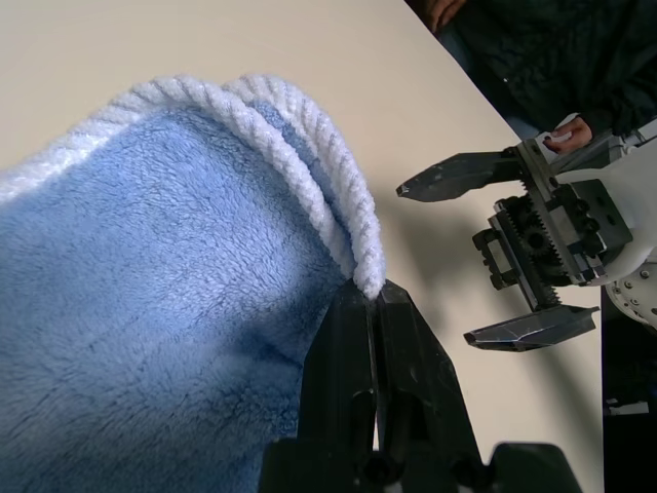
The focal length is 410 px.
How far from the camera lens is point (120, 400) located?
0.369 feet

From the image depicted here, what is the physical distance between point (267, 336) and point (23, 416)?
6.6cm

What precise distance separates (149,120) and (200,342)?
0.075 meters

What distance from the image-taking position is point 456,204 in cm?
38.4

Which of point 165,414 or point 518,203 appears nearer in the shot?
point 165,414

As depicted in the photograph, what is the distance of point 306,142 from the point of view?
0.443ft

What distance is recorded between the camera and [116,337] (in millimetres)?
118

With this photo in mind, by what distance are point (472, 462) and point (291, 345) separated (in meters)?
0.079

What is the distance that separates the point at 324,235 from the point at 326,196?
13 millimetres

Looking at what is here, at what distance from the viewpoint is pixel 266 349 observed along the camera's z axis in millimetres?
132

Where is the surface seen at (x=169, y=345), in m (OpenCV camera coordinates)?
(-0.048, 0.029, 0.123)

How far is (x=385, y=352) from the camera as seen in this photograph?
0.284 feet

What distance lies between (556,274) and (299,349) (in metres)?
0.152

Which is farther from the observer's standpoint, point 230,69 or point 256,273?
point 230,69

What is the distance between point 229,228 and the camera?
13.7 cm

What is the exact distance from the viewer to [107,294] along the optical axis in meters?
0.121

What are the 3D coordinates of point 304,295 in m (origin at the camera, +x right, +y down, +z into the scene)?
(-0.008, 0.015, 0.135)

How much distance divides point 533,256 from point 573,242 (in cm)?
2.1

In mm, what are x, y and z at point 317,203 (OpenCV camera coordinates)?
(-3, -15, 130)

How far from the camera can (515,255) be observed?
224 mm
